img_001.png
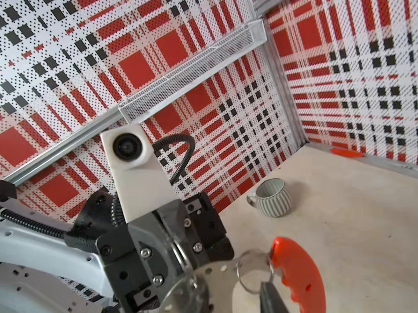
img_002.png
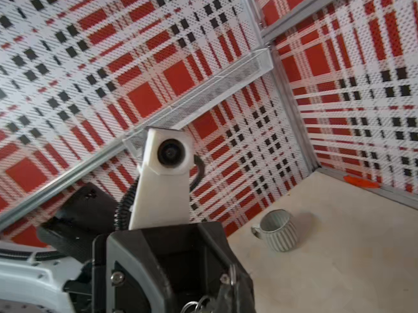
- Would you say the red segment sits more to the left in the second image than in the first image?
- no
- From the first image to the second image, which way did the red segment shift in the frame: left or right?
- right
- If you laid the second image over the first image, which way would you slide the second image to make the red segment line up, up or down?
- down
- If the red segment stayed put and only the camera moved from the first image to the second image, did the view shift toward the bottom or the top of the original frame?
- the bottom
